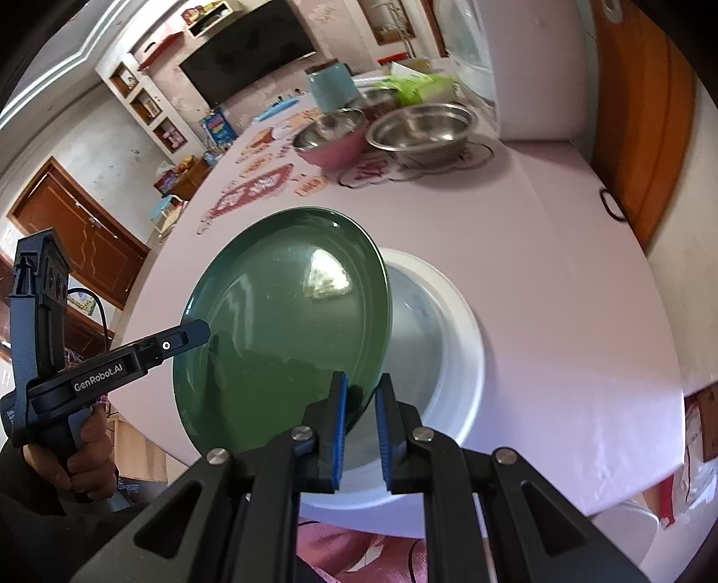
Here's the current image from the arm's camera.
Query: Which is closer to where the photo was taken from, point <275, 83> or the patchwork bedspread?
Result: I can't tell, because I don't see any patchwork bedspread.
